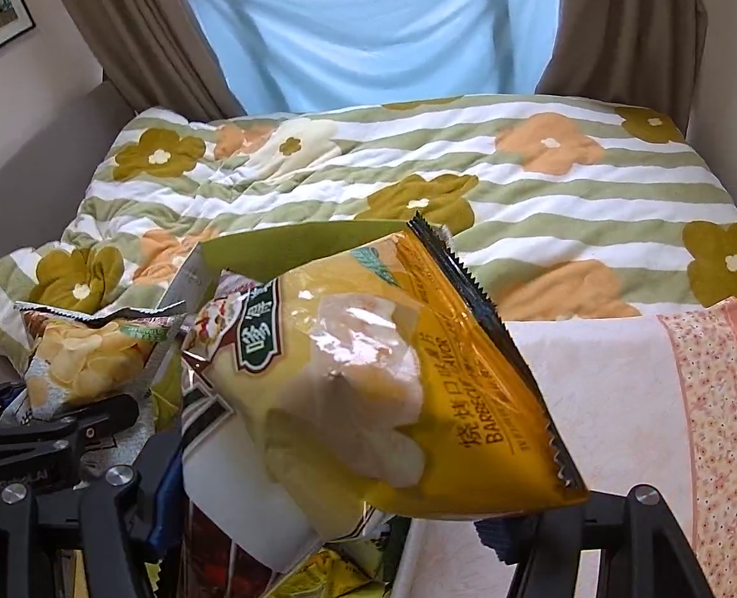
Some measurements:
please estimate depth for the surface at (244, 466)
In centimetres, please. No need to be exact.
8 cm.

Can you tell how far the surface at (148, 258) is from the camera? In centimetres, please. No need to be exact.
77 cm.

How far is the surface at (315, 414) to the surface at (307, 208)? In centimetres, please. No need to be exact.
78 cm.

Less than 37 cm from the camera: is that where the surface at (307, 208) is? (yes/no)
No.

what is distance between the surface at (244, 466) and the surface at (483, 571)
In centimetres, please. No need to be exact.
25 cm.

how much further is the surface at (53, 46) than the surface at (43, 258) from the cam
In centimetres, please. No need to be exact.
11 cm.

How far off is the surface at (483, 571) from whoever took this picture? In centimetres, please. No need to be exact.
22 cm.

